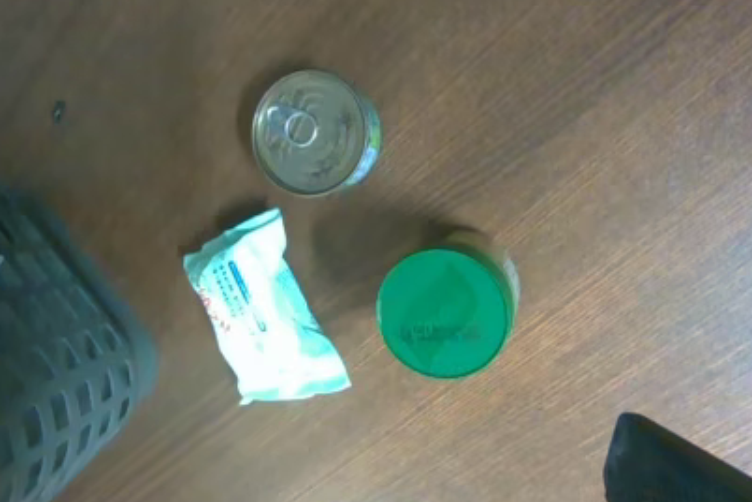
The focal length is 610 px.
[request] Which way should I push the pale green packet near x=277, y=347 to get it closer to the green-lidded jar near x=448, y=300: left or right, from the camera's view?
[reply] right
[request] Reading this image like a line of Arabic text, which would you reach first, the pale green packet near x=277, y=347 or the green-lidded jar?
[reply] the green-lidded jar
